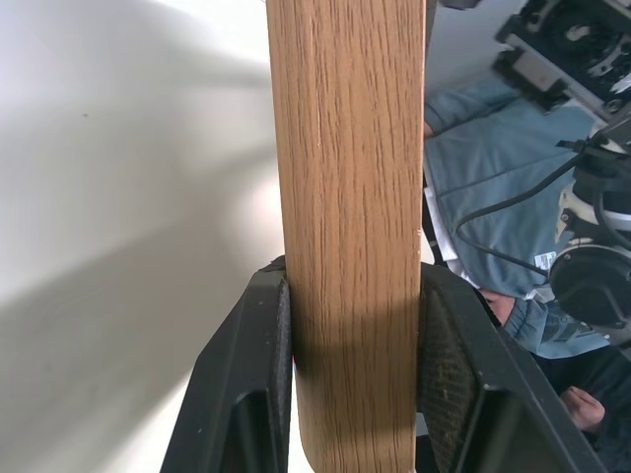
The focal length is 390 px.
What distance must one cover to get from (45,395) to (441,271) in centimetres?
10.7

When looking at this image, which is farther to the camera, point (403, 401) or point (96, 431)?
point (96, 431)

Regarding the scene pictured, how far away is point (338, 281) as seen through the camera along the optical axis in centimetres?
7.2

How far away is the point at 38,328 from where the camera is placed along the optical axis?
0.348ft

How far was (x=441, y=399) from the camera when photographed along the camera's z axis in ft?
0.23

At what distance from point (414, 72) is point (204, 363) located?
6.2 cm

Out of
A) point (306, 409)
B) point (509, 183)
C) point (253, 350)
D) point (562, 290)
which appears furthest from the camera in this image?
point (509, 183)

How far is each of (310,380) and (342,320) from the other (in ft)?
0.06

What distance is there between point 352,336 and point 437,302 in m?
0.02

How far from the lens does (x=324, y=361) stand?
7.7 centimetres

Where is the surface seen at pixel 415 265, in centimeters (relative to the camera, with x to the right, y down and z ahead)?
(1.9, 0.5, 7.4)

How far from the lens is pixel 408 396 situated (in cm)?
7.9

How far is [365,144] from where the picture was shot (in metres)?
0.07

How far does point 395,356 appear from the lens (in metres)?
0.08

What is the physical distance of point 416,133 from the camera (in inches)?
2.81

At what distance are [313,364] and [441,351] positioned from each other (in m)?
0.03

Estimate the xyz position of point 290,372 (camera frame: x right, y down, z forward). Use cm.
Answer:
(-0.5, 2.7, 7.7)

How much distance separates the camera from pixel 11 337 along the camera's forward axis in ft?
0.33

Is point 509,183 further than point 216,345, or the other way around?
point 509,183

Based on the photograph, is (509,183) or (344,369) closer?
(344,369)

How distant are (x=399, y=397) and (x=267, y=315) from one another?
1.31 inches

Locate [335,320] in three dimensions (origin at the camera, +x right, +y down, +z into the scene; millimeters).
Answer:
(4, 16, 74)

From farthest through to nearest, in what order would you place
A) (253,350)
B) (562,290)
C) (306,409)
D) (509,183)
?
1. (509,183)
2. (562,290)
3. (306,409)
4. (253,350)
